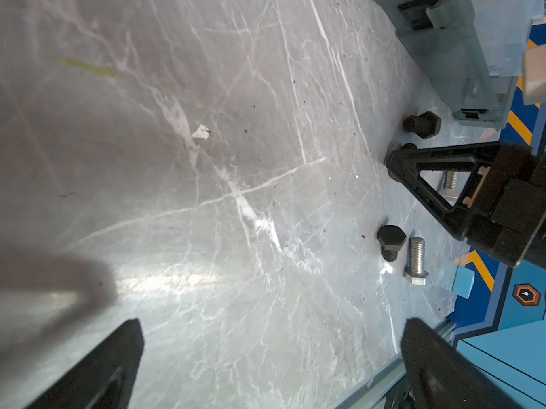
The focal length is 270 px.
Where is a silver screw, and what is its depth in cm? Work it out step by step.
Position in the image: (416, 274)
Endpoints: (414, 284), (421, 238)
Size in the image = √((421 − 414)² + (284 − 238)²) = 47 px
True size ≈ 5.3 cm
Depth = focal length × true size ÷ size in the image = 270 × 5.3 ÷ 47 = 30.4 cm
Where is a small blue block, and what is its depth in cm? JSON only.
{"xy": [465, 274], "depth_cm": 54.4}
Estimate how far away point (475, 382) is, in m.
0.067
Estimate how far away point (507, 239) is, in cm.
16.2
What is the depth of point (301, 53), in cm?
14.6
